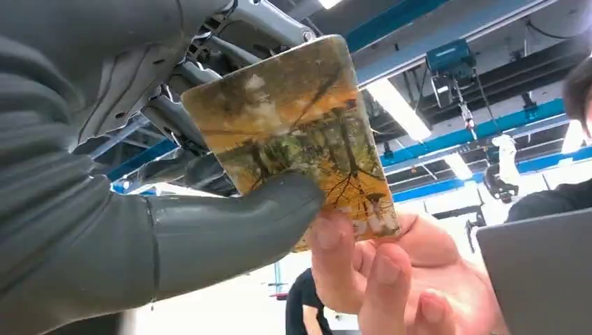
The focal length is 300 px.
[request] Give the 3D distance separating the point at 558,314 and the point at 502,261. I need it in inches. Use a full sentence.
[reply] A straight line from the point at 558,314 to the point at 502,261 would be 1.5 in long.
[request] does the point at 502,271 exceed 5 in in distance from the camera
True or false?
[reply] True.
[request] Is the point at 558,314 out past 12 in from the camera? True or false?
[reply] False.
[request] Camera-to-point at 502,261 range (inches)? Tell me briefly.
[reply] The depth of the point at 502,261 is 7.6 in.
